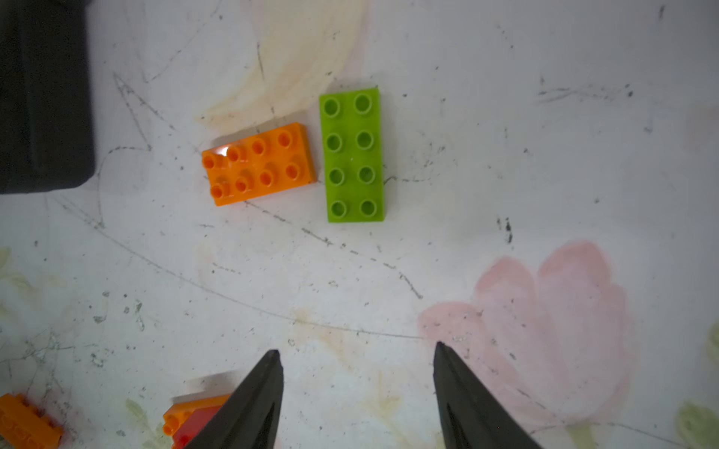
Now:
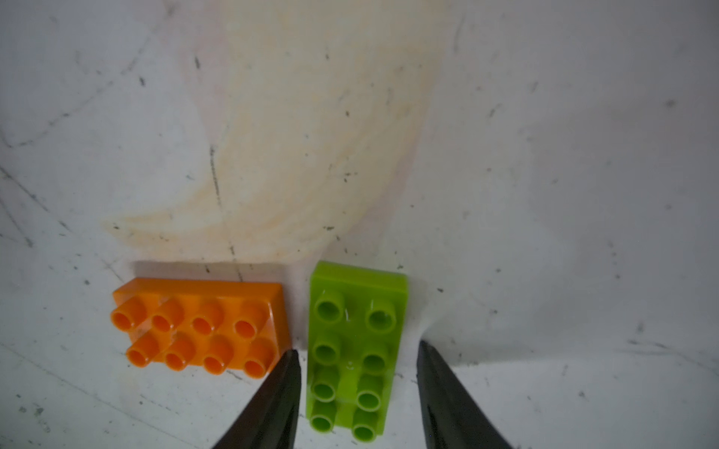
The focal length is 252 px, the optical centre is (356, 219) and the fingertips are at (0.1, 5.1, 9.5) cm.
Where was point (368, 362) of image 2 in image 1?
[361, 139]
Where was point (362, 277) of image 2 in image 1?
[352, 91]
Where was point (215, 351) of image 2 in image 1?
[266, 167]
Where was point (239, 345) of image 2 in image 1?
[281, 153]
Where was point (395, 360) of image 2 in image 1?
[380, 138]
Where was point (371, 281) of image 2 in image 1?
[357, 90]
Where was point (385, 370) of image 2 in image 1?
[372, 145]
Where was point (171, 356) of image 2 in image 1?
[238, 184]
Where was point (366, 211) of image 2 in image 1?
[349, 54]
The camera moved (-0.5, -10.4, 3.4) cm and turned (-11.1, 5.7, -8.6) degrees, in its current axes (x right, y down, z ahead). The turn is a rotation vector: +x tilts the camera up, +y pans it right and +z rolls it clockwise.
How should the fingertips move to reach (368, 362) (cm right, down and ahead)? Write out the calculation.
Same point in image 1: (361, 139)
Lens distortion: small
Without the rotation = (361, 139) rotated by (11.1, -5.7, 8.6) degrees = (352, 81)
Disparity in y = 81 − 362 = -281 px
Pixels from centre = 81 − 219 = -138 px
Depth = (focal length × move down − pixels from centre × move ahead) / disparity = (252 × (-10.4) − (-138) × 3.4) / (-281) = (-2620.8 − (-469.2)) / (-281) = -2151.6 / (-281) = 7.7 cm
Right of the camera ≈ 0.4 cm
Down from the camera ≈ 4.0 cm
Offset = (right, down, depth) − fingertips = (0.4, 4.0, 7.7) − (0.1, 5.1, 9.5) = (0.3, -1.1, -1.8) cm
If I closed now, would that point be between the fingertips? maybe
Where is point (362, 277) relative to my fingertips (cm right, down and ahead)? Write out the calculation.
Same point in image 1: (352, 91)
Lens distortion: small
Without the rotation = (352, 91) rotated by (11.1, -5.7, 8.6) degrees = (350, 21)
Disparity in y = 21 − 277 = -256 px
Pixels from centre = 21 − 219 = -198 px
Depth = (focal length × move down − pixels from centre × move ahead) / disparity = (252 × (-10.4) − (-198) × 3.4) / (-256) = (-2620.8 − (-673.2)) / (-256) = -1947.6 / (-256) = 7.6 cm
Right of the camera ≈ 0.2 cm
Down from the camera ≈ 1.6 cm
Offset = (right, down, depth) − fingertips = (0.2, 1.6, 7.6) − (0.1, 5.1, 9.5) = (0.1, -3.5, -1.9) cm
If I closed now, would that point be between the fingertips? no
